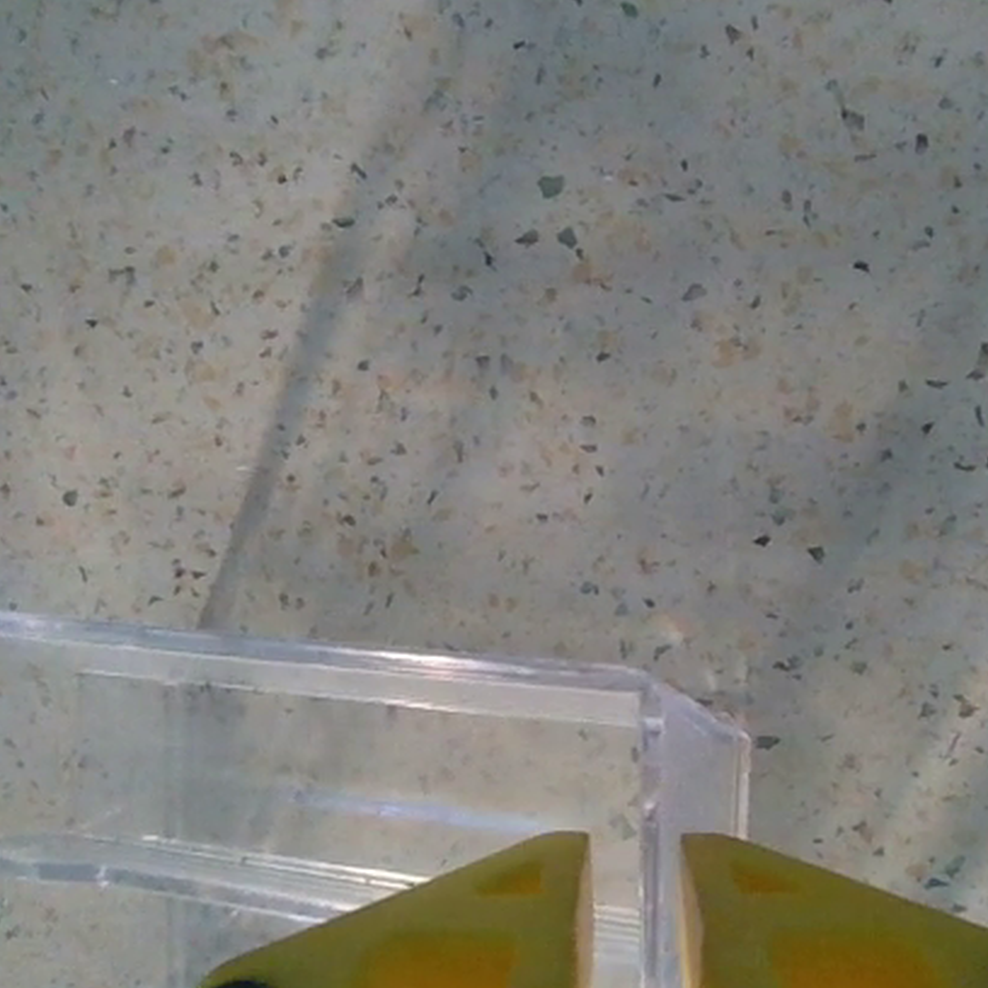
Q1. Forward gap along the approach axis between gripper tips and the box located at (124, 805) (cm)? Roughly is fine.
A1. Approx. 7 cm.

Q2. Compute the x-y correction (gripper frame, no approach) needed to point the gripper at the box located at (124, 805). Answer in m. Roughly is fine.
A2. Left by 0.10 m, down by 0.06 m.

